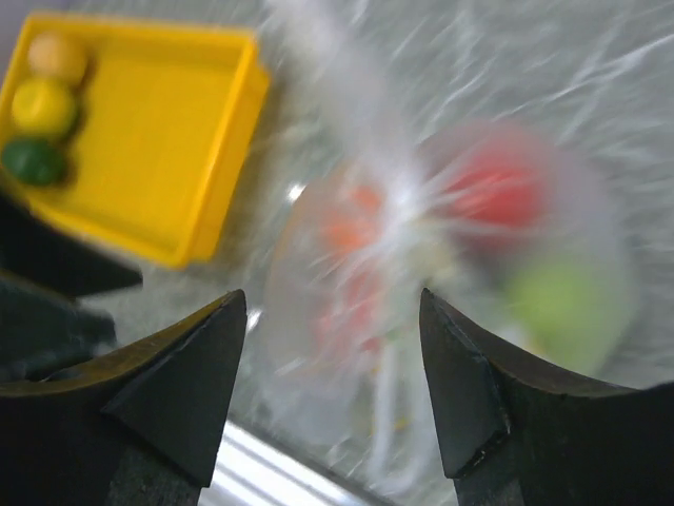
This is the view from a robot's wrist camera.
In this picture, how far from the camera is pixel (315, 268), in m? 0.417
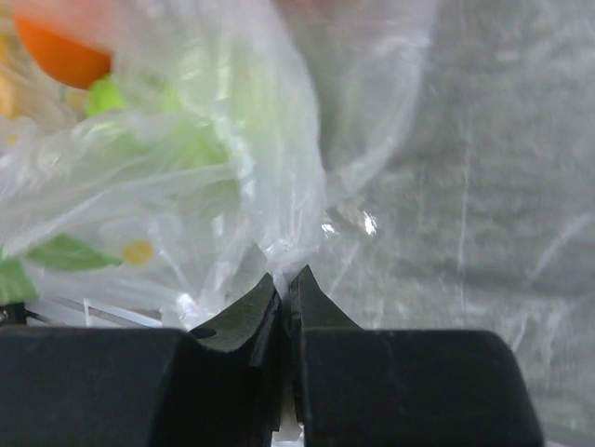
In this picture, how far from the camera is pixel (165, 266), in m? 0.276
